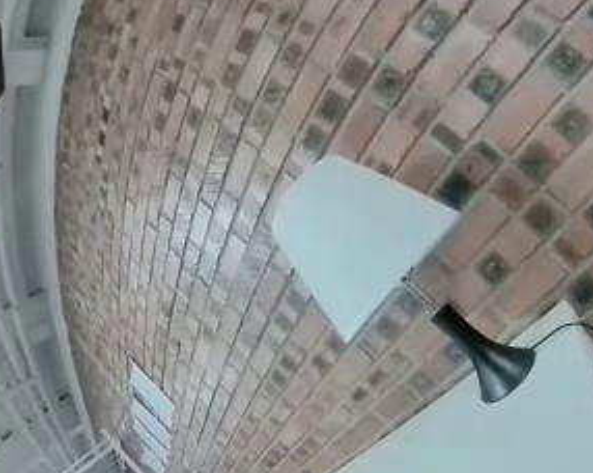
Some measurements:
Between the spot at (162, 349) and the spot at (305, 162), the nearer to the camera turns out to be the spot at (305, 162).
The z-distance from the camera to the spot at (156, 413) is 1327 mm.
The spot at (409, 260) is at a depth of 294 mm.
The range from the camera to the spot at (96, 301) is 1358 mm.
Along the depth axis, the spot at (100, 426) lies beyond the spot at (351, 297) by 1974 mm.
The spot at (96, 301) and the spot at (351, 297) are 1424 mm apart.
